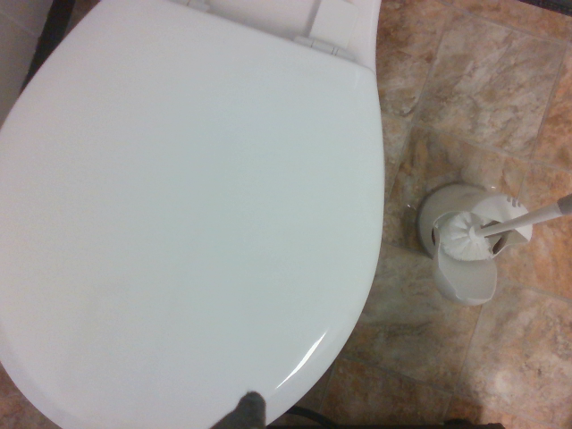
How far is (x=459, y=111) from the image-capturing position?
71.2 cm

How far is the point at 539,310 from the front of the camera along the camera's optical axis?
69.3 cm

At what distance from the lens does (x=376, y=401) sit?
0.691 meters

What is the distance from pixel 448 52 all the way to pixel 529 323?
1.195 feet

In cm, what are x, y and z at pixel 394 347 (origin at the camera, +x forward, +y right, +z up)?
(69.5, 13.9, -16.8)

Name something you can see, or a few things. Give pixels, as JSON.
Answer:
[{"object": "closed seat lid", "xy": [188, 215]}]

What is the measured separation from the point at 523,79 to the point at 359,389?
1.490ft

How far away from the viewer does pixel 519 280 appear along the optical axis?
0.696 m

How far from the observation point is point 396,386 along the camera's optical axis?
2.271ft

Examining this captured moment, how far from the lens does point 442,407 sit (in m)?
0.691

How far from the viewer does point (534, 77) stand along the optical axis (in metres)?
0.712

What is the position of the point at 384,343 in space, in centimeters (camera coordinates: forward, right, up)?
(69.6, 12.7, -16.4)

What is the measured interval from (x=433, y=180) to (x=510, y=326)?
20.8 centimetres

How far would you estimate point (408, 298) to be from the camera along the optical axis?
0.699m

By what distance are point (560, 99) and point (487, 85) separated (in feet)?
0.311
